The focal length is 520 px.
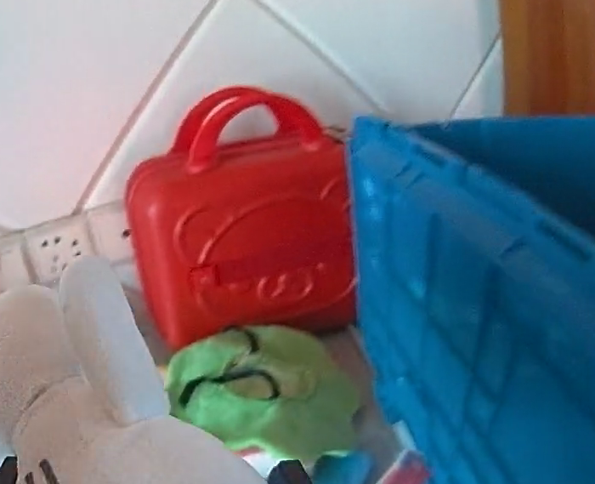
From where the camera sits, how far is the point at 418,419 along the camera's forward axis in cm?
35.4

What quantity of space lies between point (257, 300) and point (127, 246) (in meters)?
0.201

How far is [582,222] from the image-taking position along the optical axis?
1.665 ft

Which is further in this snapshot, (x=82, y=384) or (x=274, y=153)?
(x=274, y=153)

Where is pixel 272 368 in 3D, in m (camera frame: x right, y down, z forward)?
(-0.023, 0.123, 0.503)

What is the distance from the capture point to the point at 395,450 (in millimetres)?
481

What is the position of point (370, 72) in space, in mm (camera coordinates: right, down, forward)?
(119, -253, 759)

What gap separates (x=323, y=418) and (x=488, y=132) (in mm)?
296

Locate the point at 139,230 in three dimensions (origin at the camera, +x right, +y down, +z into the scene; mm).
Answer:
(-169, -14, 550)

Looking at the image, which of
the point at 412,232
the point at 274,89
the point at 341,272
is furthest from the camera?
the point at 274,89

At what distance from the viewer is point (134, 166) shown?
0.642 metres

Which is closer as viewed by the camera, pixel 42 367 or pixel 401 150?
pixel 42 367

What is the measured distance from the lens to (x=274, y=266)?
583mm

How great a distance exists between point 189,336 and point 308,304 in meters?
0.145

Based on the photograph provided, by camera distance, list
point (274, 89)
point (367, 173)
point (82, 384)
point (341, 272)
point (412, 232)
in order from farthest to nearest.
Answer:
point (274, 89), point (341, 272), point (367, 173), point (412, 232), point (82, 384)

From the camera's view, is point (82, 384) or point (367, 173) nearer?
point (82, 384)

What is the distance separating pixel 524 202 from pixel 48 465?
0.231m

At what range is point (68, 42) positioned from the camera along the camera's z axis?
549 mm

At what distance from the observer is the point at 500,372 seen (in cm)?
24.7

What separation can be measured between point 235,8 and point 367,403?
1.644ft

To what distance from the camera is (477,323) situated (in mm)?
264

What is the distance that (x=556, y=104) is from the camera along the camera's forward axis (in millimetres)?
817

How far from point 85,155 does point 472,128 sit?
44.4 centimetres
